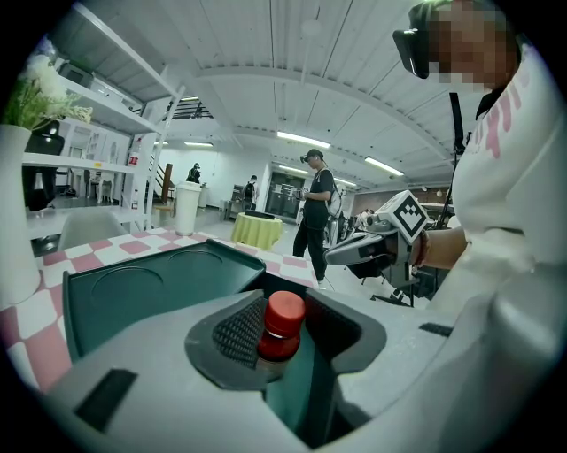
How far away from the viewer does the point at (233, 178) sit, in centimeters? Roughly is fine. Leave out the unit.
424
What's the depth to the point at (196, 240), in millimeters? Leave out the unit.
424
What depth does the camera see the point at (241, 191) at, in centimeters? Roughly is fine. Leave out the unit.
433
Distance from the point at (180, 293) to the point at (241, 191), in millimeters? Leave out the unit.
4598
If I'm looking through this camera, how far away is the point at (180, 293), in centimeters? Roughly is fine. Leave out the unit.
11
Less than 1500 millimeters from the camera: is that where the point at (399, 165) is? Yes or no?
No.
